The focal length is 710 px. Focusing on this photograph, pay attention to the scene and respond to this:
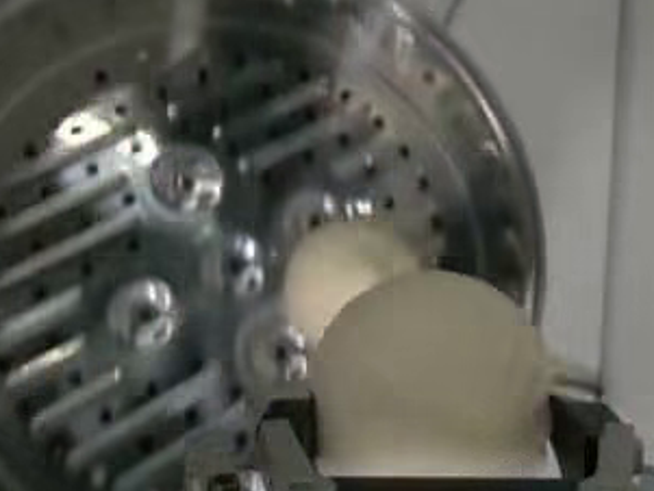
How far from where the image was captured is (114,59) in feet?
1.321

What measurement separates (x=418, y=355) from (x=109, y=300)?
20.8cm

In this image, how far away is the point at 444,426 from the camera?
0.210 m

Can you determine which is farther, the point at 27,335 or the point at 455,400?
the point at 27,335

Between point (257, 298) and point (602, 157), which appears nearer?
point (257, 298)

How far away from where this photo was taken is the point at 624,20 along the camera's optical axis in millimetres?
646

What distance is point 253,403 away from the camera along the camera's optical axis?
0.374 metres

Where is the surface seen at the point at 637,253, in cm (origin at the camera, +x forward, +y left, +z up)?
(55.6, -25.3, -0.6)

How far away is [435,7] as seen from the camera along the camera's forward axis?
0.615 m

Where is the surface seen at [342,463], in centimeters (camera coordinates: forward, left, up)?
(21.7, -0.5, -6.6)

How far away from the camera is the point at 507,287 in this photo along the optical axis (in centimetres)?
35.8

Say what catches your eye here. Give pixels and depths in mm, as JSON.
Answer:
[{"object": "steamer", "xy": [3, 122], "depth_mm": 386}, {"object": "held bun", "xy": [431, 376], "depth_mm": 216}]

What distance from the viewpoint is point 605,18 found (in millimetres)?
645

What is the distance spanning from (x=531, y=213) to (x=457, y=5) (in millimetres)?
339

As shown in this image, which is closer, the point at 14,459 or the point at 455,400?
the point at 455,400

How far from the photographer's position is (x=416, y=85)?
0.396m

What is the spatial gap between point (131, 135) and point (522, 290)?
0.224 meters

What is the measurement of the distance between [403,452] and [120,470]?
0.652ft
